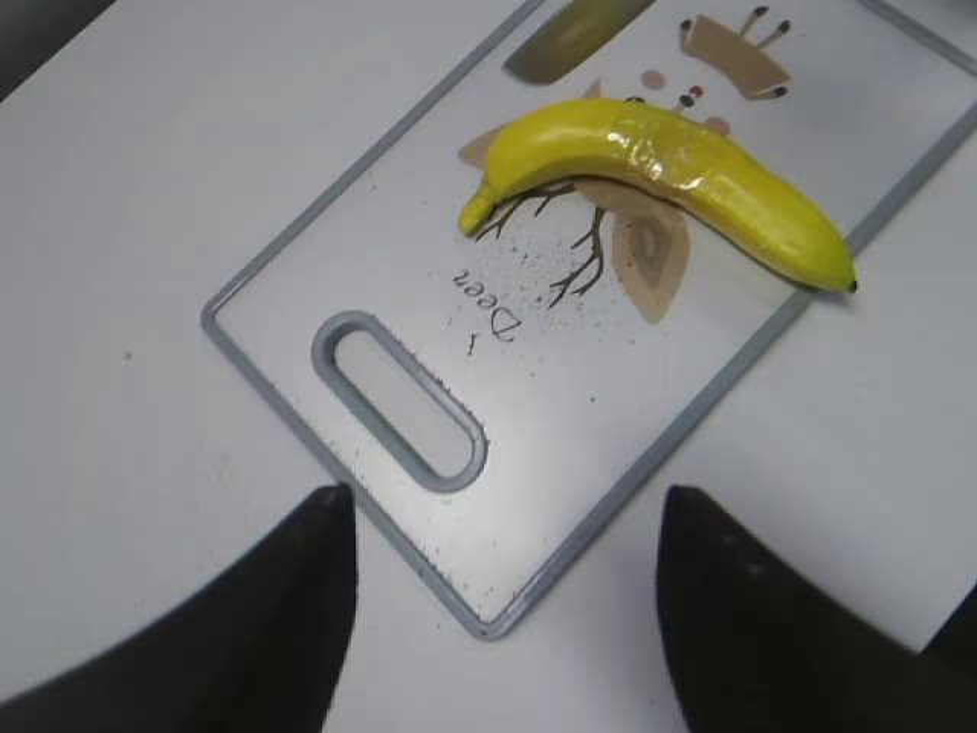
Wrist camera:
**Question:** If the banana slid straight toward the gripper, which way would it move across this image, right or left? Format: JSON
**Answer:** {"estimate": "left"}

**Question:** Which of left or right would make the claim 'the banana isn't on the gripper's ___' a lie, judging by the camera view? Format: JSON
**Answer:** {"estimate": "right"}

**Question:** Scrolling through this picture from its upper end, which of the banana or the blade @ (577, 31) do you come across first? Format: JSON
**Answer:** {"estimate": "the blade"}

